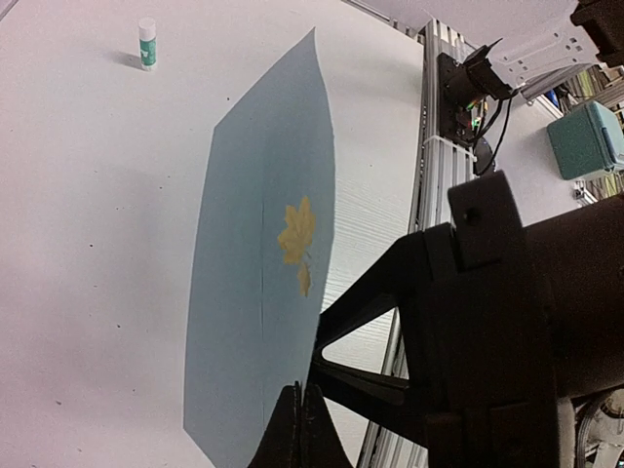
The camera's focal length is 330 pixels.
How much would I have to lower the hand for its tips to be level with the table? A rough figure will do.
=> 0.26 m
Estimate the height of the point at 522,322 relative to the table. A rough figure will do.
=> 0.32 m
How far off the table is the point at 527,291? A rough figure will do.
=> 0.32 m
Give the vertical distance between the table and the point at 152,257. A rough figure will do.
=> 0.00 m
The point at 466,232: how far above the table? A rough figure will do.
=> 0.31 m
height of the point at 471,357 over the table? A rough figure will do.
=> 0.31 m
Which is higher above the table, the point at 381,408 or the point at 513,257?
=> the point at 513,257
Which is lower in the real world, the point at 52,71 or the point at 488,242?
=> the point at 52,71
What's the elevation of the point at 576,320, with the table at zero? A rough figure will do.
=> 0.32 m
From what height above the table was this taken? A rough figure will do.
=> 0.36 m
